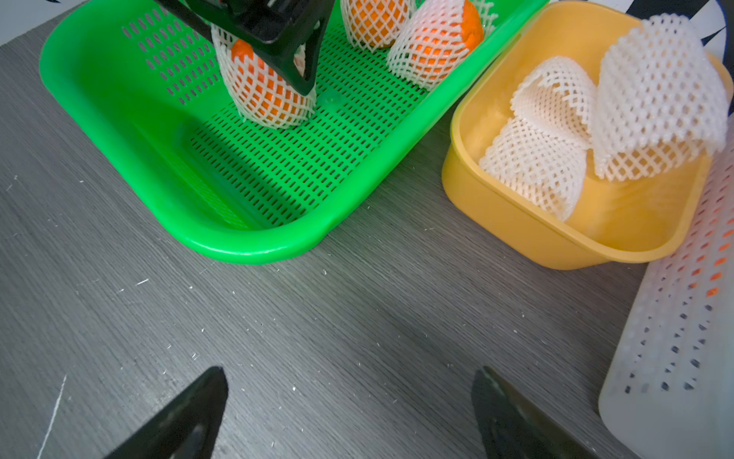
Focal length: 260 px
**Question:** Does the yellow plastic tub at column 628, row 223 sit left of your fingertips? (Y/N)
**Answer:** N

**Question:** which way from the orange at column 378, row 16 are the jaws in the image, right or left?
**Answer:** left

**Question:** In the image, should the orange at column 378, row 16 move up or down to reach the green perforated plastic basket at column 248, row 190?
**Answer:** down

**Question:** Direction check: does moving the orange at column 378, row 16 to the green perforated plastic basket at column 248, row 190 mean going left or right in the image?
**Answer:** left

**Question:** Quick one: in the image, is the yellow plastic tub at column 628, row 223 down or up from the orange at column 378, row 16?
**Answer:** down

